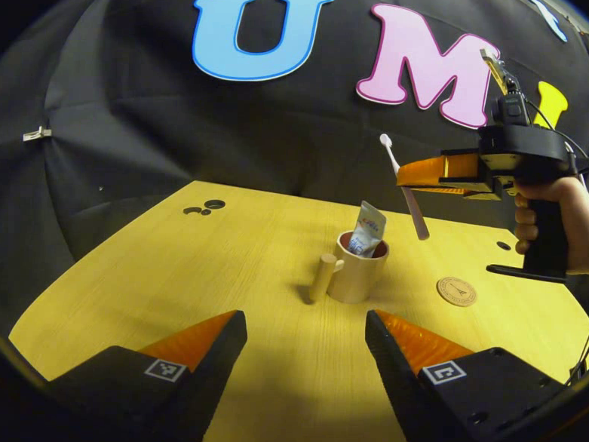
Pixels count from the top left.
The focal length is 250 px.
**Say the depth of pixel (392,302).**
The camera is 0.34 m from pixel (392,302).

**Find the depth of the round coaster at (456,291).**
Roughly 0.36 m from the viewpoint.

**Measure the desk at (250,286) to the toothpaste at (368,228), straight line.**
That's roughly 0.20 m.

**Now find how far the round coaster at (456,291) is from the cup at (359,274).**
approx 0.23 m

**What depth would a depth sensor at the camera report for the cup at (359,274)?**
Around 0.31 m.

**How far off is pixel (339,385) from whoever took this picture?**
It's 0.22 m away.

